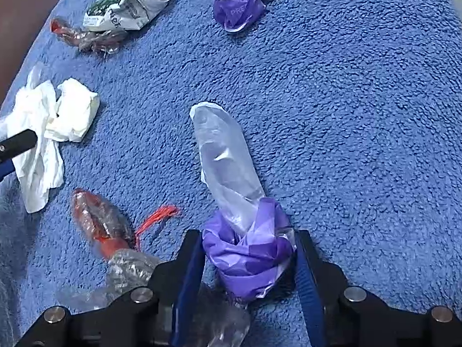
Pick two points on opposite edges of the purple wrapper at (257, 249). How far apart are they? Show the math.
Actual size ≈ 2.9 cm
Edges: (212, 262), (289, 240)
Apparent size = √((289 − 212)² + (262 − 240)²) = 80 px
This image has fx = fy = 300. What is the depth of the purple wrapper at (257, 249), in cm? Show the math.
Distance = focal length × actual size / apparent size = 300 × 2.9 / 80 = 10.9 cm
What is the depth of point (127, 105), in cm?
18.4
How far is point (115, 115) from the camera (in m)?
0.186
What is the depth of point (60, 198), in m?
0.184
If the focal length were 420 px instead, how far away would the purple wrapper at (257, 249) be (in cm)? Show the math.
Distance = focal length × actual size / apparent size = 420 × 2.9 / 80 = 15.2 cm
